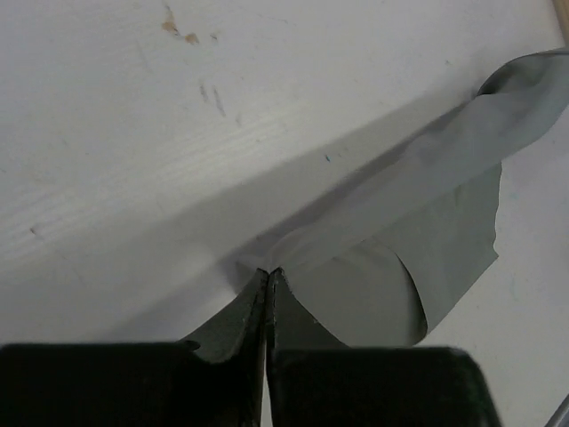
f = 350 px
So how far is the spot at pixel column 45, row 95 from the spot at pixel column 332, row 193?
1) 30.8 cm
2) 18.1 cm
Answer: 2
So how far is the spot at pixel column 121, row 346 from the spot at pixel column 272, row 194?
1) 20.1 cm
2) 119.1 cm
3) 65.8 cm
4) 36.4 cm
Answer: 1
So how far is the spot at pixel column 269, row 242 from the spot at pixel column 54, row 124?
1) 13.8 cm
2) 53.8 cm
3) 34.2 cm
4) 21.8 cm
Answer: 1
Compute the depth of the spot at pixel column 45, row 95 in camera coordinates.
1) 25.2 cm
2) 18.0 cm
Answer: 2
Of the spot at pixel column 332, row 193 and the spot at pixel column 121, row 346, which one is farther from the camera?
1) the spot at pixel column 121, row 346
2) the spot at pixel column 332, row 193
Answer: 2
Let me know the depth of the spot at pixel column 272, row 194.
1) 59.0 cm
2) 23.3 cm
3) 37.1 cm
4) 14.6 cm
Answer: 2
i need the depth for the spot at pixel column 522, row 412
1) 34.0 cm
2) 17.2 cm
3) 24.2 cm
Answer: 1
